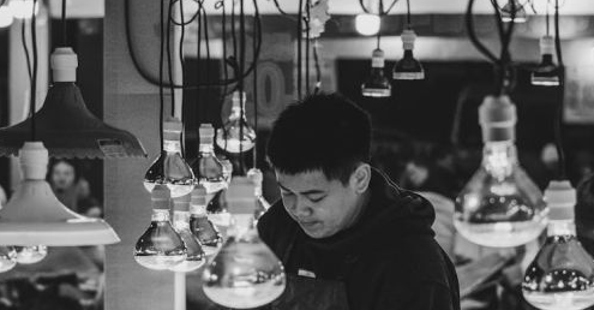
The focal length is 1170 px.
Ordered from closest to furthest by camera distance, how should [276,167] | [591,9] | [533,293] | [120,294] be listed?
[533,293] → [276,167] → [120,294] → [591,9]

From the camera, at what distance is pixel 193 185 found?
12.7 feet

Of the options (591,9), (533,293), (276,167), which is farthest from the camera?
(591,9)

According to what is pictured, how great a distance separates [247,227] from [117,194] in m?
3.82

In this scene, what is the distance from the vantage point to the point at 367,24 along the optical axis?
6.09 meters

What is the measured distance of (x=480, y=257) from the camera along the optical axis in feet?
28.6

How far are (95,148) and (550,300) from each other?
1.15 meters

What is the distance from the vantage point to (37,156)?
2673mm

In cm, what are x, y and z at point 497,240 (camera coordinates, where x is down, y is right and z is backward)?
(16, 38, -222)

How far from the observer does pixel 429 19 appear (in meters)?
8.59

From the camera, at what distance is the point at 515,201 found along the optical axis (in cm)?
217

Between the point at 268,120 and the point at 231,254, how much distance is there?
6.32 meters

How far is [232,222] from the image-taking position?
2339 millimetres

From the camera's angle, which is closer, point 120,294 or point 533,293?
point 533,293

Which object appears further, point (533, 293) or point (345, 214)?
point (345, 214)

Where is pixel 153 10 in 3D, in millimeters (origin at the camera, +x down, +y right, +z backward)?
(-757, -754, -6089)

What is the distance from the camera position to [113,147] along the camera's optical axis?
2928 millimetres

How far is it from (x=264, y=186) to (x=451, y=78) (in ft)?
5.38

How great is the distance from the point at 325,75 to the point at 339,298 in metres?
5.35

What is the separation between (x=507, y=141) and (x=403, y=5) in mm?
6519

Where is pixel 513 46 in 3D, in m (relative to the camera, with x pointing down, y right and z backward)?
(-0.81, 1.62, -8.83)

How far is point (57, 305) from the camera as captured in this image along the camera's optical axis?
8.81 metres

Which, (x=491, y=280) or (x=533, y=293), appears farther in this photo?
(x=491, y=280)
